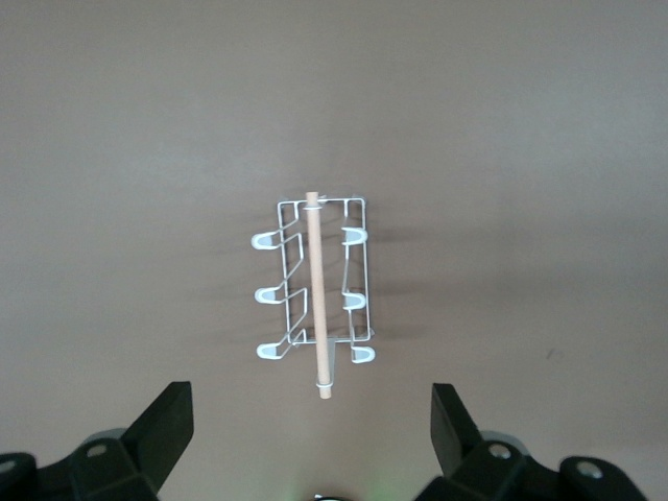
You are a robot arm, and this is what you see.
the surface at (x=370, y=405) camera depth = 27.0 inches.
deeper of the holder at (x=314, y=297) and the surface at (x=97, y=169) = The surface at (x=97, y=169).
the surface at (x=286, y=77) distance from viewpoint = 23.8 inches.
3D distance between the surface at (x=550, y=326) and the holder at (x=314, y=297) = 16.6 inches.
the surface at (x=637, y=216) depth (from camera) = 24.6 inches.
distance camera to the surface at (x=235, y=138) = 24.5 inches.
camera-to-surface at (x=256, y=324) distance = 26.3 inches.
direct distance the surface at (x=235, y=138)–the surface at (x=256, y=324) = 11.8 inches.
